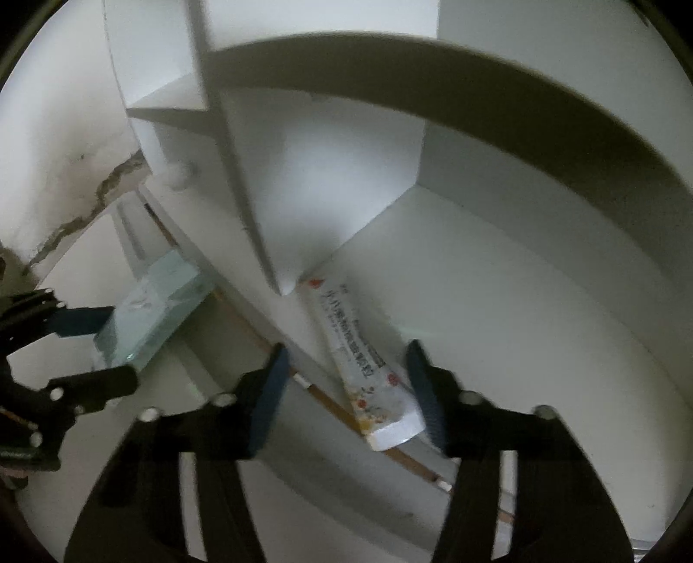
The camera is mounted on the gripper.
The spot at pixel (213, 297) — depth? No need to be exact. Approximately 14 cm
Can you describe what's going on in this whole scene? A black gripper reaches toward a white shelf unit, with its open fingers on either side of a slim white packet printed with dark characters and a colourful design. On the left, another black gripper is at a pale blue-green item. A worn wall with a crack shows behind the shelf, and the view has dark rounded corners.
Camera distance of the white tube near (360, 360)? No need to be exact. Approximately 12 cm
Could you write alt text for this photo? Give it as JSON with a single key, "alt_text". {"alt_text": "Black gripper fingers on either side of a slim white packet with printed characters, lying at the edge of a white shelf."}
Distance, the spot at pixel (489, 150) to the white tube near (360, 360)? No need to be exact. Approximately 14 cm
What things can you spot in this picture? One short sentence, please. A white printed packet, a pale blue-green item, black gripper jaws, a white shelf unit and a cracked wall.
